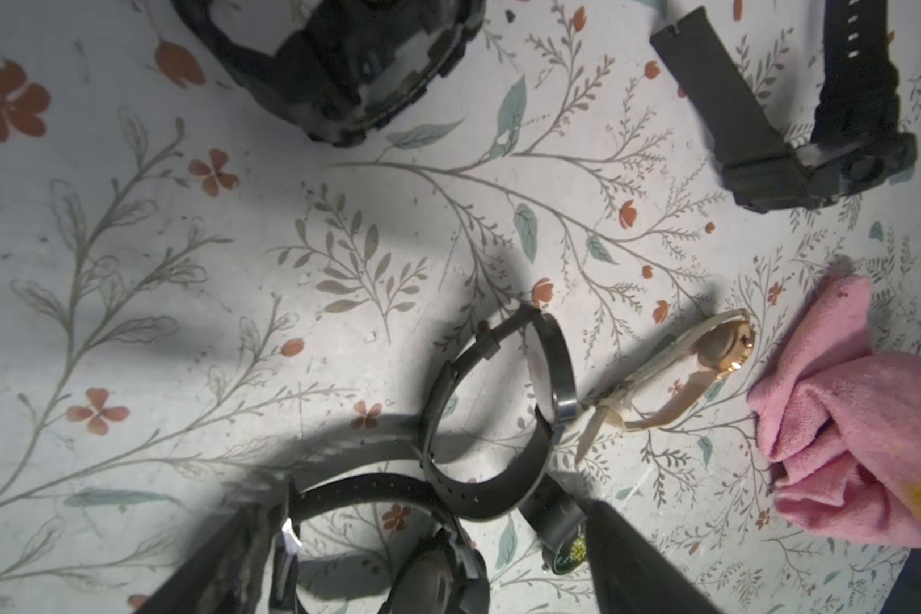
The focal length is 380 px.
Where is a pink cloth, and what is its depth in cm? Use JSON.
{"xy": [863, 416], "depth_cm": 23.8}
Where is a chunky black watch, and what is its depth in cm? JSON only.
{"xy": [436, 608], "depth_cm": 13.9}
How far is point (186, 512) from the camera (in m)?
0.13
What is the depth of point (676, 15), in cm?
15.8
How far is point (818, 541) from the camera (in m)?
0.35
